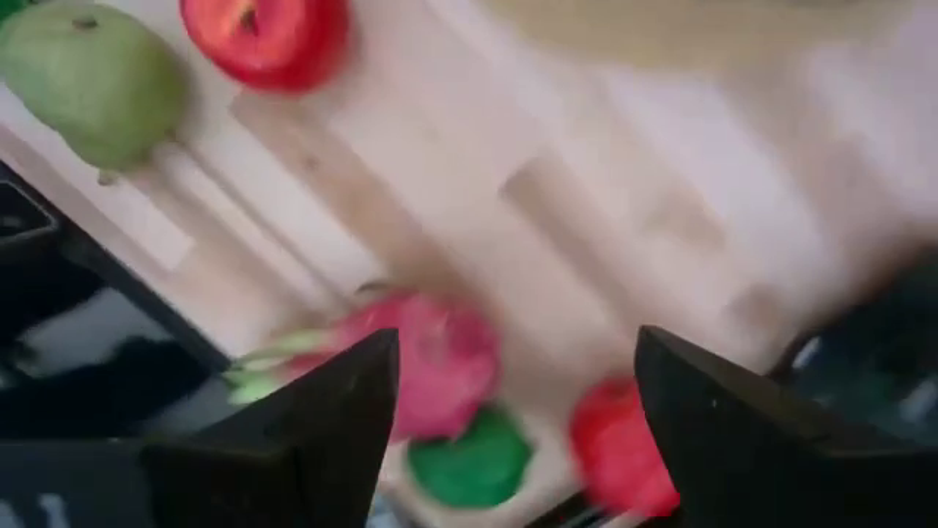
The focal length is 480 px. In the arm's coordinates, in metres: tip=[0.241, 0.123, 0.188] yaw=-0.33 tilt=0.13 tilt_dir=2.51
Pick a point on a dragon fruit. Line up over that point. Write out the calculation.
Dragon fruit: at (425, 360)
Going straight down, the gripper lands at: (531, 197)
Error right in the picture ≈ -0.053 m
Error up in the picture ≈ -0.076 m
Picture right, in the arm's axes = (cos(yaw), sin(yaw)) = (cos(-0.33), sin(-0.33)) = (0.946, -0.324)
Picture up, in the arm's axes = (-sin(yaw), cos(yaw)) = (0.324, 0.946)
Move = error right * picture right + error up * picture up = -0.053 * (0.946, -0.324) + (-0.076) * (0.324, 0.946) = (-0.075, -0.055) m
Target = tip + move = (0.241, 0.123) + (-0.075, -0.055) = (0.166, 0.068) m
Distance to move = sqrt((-0.075)^2 + (-0.055)^2) = 0.093 m
Lined up before the move (within 0.02 m)? 0.093 >= 0.02, so no
